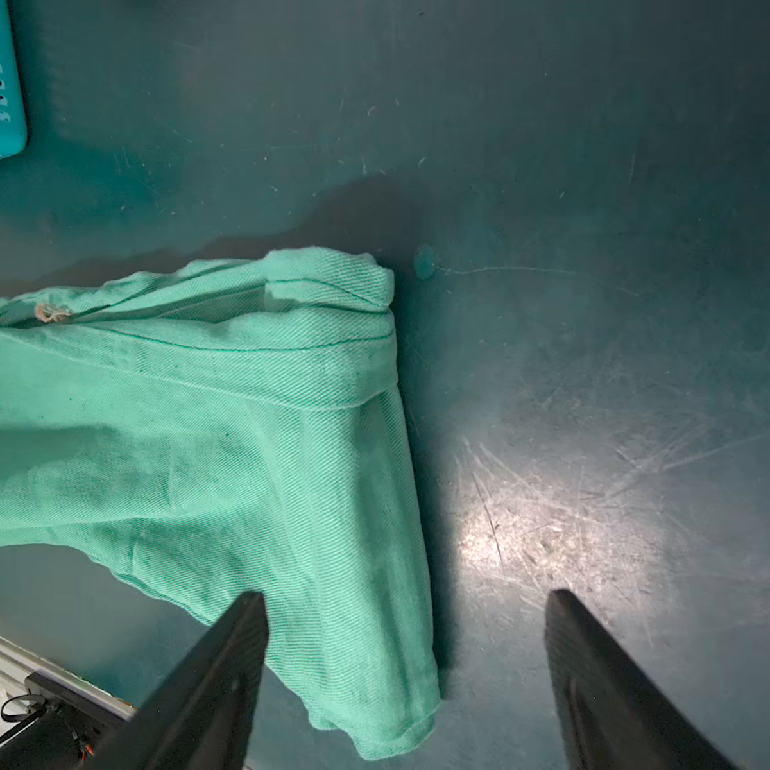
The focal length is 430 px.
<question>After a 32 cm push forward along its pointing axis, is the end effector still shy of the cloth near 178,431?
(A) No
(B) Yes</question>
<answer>A</answer>
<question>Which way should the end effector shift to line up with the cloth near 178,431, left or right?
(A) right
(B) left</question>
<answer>B</answer>
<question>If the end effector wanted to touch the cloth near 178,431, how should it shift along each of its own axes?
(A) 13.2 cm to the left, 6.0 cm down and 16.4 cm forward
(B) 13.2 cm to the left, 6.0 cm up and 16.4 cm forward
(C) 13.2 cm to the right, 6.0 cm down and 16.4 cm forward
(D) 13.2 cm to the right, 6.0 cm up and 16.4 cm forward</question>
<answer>A</answer>
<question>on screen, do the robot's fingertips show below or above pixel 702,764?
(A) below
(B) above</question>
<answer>B</answer>
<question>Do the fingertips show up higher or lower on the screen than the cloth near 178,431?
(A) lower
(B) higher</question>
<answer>A</answer>
